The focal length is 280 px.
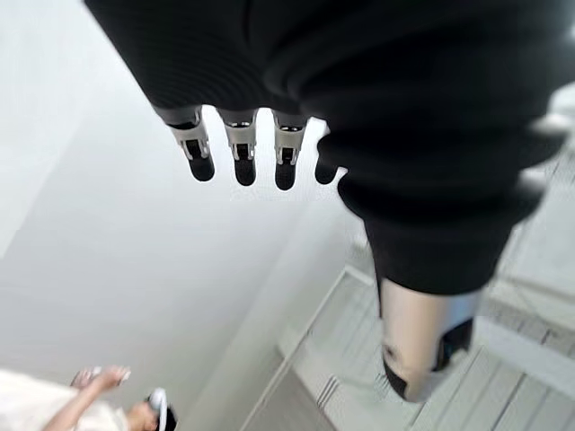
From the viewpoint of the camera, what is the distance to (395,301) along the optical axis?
73mm

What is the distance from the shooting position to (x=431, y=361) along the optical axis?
0.070 m

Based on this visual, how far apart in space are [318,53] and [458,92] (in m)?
0.023

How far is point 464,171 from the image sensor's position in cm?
4.5

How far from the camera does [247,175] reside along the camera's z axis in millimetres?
175

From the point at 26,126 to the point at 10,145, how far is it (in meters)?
0.059

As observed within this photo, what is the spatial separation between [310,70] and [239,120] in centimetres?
7.7

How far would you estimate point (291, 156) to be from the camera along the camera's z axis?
16.4 cm

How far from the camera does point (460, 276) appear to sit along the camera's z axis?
0.061m

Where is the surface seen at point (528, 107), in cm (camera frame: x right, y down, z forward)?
(3.5, -1.9, 4.1)

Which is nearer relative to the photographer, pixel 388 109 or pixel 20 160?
pixel 388 109

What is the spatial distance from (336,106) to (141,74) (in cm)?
5.5

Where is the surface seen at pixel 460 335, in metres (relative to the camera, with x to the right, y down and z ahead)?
(0.042, 0.026, 0.070)

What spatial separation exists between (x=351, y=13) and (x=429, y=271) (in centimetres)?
5.1

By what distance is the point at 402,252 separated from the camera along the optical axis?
62mm

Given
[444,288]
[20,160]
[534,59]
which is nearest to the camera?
[534,59]

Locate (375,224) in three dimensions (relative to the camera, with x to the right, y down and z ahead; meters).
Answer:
(0.018, -0.002, 0.061)

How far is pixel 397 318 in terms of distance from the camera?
73mm

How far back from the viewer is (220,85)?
0.072 metres

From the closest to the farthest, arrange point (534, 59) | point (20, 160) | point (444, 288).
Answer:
1. point (534, 59)
2. point (444, 288)
3. point (20, 160)

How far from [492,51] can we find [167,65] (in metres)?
0.067

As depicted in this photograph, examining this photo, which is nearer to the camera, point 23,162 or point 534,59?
point 534,59

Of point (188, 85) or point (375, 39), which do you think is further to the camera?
point (188, 85)
